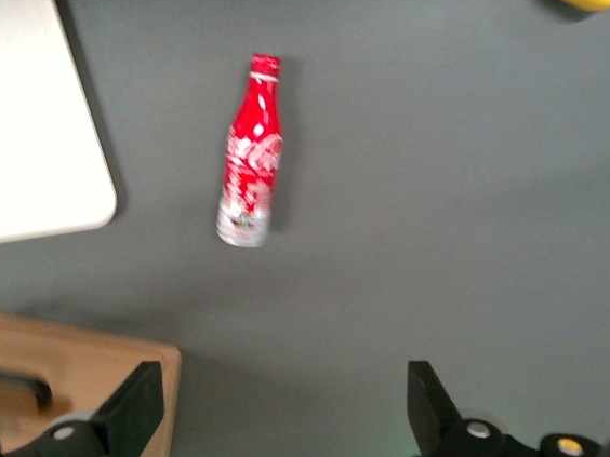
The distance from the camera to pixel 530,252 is 484 millimeters.
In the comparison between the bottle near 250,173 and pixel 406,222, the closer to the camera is the bottle near 250,173.
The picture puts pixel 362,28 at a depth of 404 millimeters.
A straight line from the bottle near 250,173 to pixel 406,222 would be 186 millimeters long.
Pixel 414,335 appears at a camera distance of 521 millimeters.
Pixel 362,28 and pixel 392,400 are 456 millimeters apart.
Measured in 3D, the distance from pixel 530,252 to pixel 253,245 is 321 millimeters.
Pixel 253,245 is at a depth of 436 millimeters.
